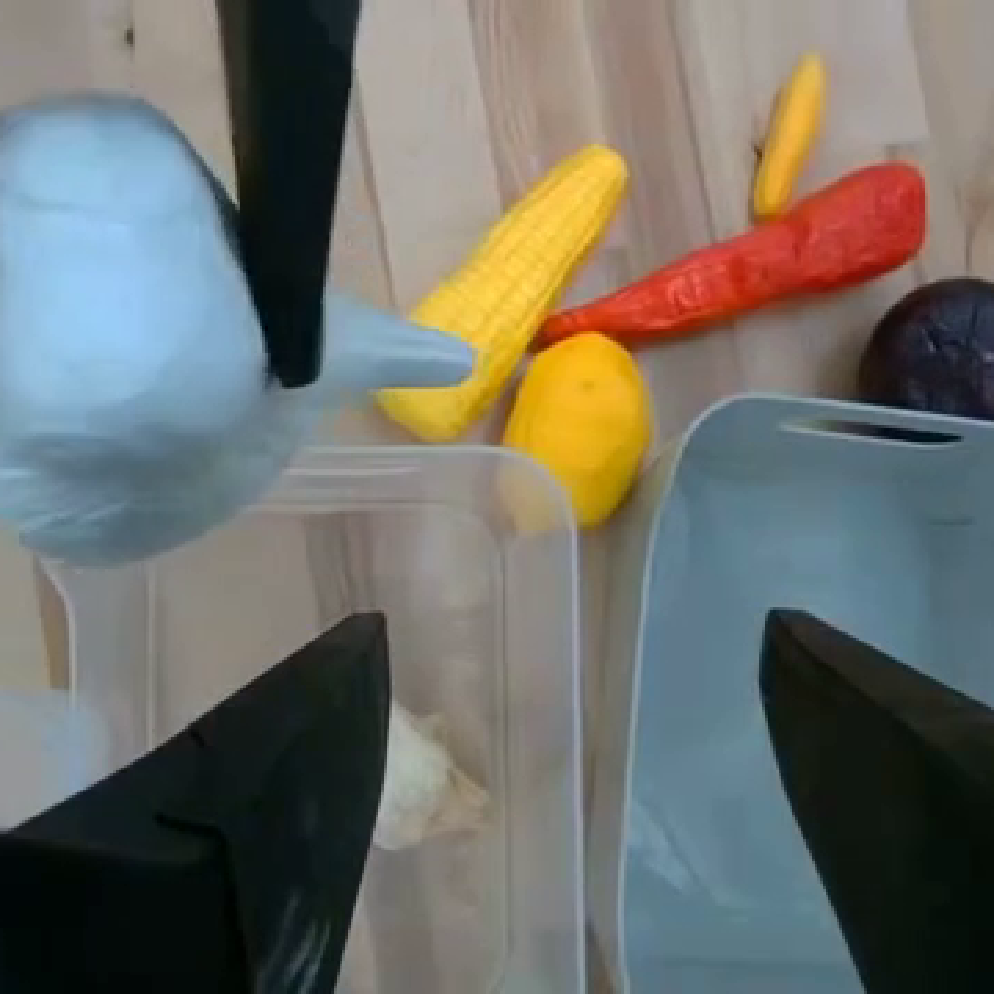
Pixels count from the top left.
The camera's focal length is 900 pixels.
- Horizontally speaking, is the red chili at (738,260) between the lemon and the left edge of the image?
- No.
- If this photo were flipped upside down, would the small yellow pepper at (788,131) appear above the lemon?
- No.
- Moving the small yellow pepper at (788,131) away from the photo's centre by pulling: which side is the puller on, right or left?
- Right.
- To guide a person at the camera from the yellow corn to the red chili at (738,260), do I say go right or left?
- Right.
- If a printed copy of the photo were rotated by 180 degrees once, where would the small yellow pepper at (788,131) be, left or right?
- Left.
